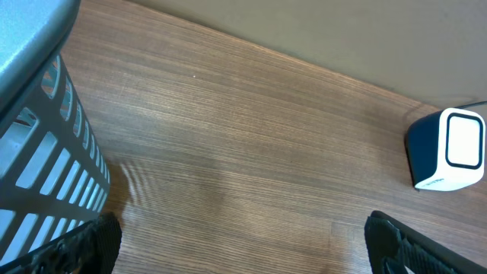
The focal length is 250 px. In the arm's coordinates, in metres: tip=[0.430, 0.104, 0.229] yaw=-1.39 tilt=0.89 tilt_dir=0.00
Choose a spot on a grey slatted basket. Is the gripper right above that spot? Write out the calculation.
Grey slatted basket: at (55, 174)
Going straight down, the gripper lands at: (200, 239)
Gap right in the picture ≈ -0.099 m
Gap up in the picture ≈ 0.029 m
Picture right, in the arm's axes = (cos(yaw), sin(yaw)) = (cos(-1.39), sin(-1.39)) = (0.180, -0.984)
Picture up, in the arm's axes = (-sin(yaw), cos(yaw)) = (0.984, 0.180)
Move = gap right * picture right + gap up * picture up = -0.099 * (0.180, -0.984) + 0.029 * (0.984, 0.180) = (0.011, 0.103) m
New position = tip + move = (0.430, 0.104) + (0.011, 0.103) = (0.441, 0.207) m
Distance to move = sqrt(0.011^2 + 0.103^2) = 0.104 m
Lined up (within 0.02 m)? 0.104 >= 0.02, so no
